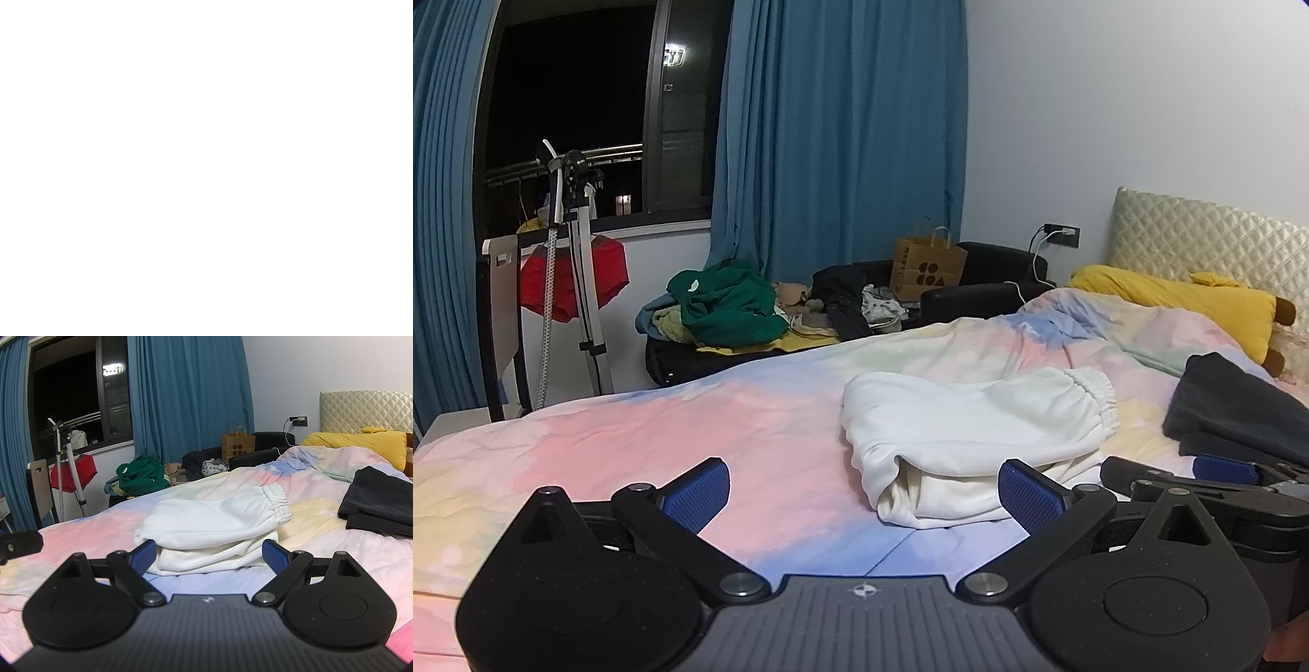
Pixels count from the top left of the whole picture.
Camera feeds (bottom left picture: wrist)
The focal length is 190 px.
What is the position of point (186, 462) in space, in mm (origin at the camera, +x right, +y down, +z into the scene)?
(-190, -286, 1519)

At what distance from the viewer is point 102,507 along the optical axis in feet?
5.193

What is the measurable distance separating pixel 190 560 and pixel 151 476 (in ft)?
3.773

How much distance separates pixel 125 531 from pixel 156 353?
1.708 metres

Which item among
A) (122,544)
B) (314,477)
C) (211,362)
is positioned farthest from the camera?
(211,362)

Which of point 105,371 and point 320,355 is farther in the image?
point 105,371

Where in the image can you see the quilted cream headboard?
(366, 411)

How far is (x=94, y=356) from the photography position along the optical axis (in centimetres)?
127.2

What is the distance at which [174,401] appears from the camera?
5.336ft

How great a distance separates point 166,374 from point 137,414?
48.9 centimetres

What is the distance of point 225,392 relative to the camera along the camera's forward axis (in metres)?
1.827

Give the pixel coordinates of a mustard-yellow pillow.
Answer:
(361,444)

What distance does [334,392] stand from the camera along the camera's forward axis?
1.007 metres

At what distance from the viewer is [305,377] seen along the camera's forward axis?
4.072ft

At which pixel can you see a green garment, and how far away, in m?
(140, 478), 1.316 m

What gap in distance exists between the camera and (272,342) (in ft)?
4.492

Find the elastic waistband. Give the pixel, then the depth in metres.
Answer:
[277,501], 0.362 metres

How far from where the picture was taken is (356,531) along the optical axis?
39.1cm

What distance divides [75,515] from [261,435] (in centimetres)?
195.5

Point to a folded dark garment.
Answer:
(376, 506)

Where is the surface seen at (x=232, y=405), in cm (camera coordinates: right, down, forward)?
(23.4, -100.6, 190.6)

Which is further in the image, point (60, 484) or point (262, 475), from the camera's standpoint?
point (60, 484)

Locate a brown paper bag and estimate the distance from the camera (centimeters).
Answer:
(238,444), 177.4 centimeters
